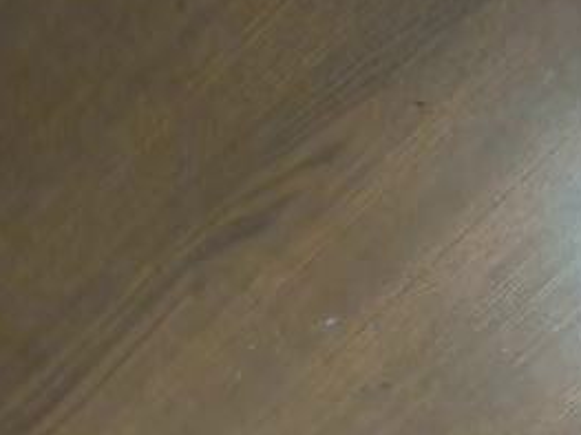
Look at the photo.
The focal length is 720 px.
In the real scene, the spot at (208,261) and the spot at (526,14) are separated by 19.7 centimetres, point to point.
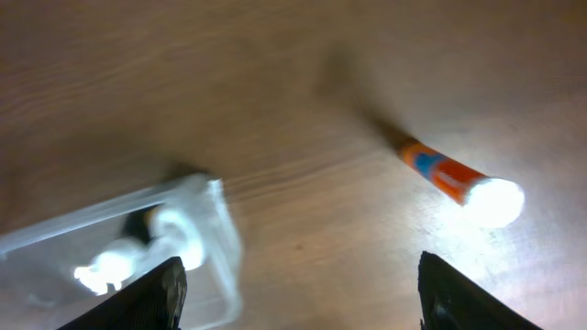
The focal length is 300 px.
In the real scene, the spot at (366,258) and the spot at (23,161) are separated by 40.9 centimetres, point to point.
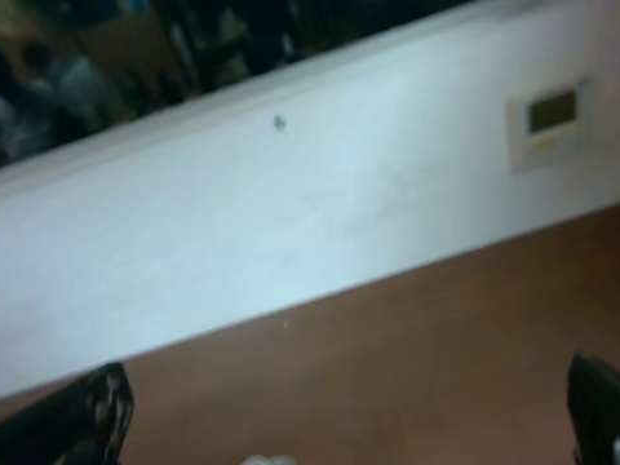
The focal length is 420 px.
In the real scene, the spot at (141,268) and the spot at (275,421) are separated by 34.4 centimetres, point to point.
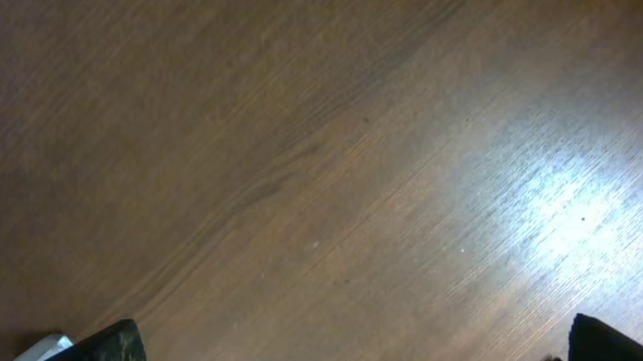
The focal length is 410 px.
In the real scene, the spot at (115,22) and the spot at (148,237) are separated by 17.8 centimetres, point to point.
